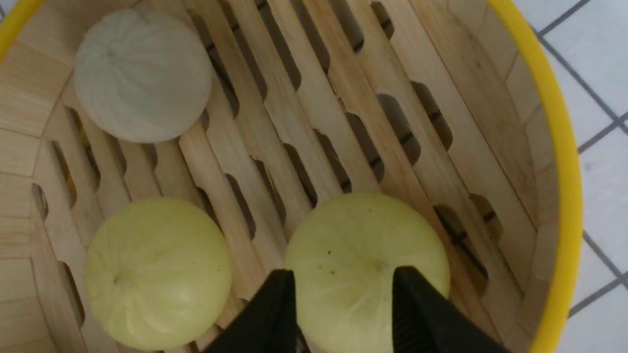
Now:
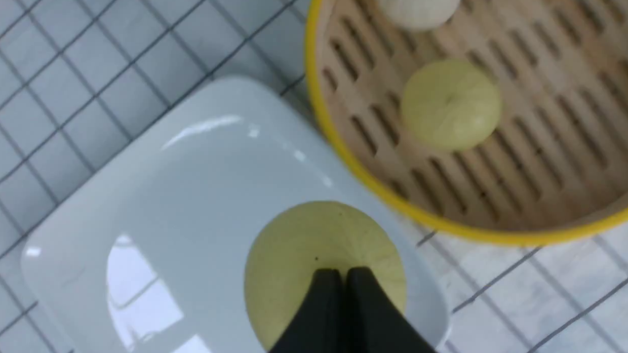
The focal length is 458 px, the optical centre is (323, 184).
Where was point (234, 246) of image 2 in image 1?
out of view
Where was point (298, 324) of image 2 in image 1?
on the gripper
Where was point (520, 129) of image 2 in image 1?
hidden
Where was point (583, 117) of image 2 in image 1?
hidden
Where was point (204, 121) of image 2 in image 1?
out of view
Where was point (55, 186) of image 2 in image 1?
out of view
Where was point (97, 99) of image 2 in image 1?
out of view
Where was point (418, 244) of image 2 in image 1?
out of view
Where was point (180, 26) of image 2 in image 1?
out of view
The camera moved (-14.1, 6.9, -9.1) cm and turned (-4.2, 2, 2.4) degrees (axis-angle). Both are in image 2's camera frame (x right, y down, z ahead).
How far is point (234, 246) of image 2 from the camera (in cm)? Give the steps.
Match in image 1: out of view, so can't triangulate
Depth ≈ 33.1 cm
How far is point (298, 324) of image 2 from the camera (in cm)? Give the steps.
Match in image 1: it moves with the camera, so can't triangulate
Depth ≈ 8.8 cm
